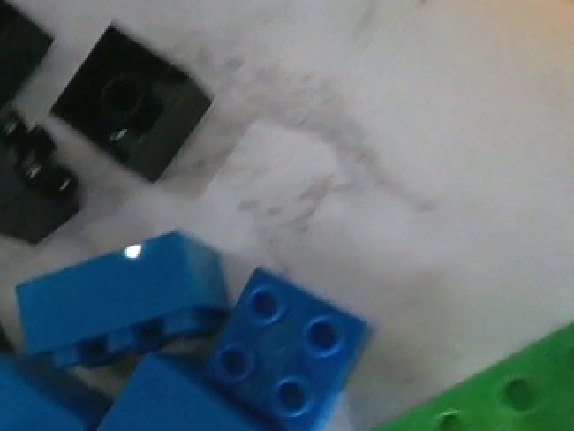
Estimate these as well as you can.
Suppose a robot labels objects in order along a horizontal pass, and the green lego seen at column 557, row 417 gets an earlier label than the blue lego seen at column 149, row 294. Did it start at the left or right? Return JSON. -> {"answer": "right"}
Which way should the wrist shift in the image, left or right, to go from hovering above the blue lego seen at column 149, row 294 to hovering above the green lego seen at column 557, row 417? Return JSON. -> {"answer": "right"}
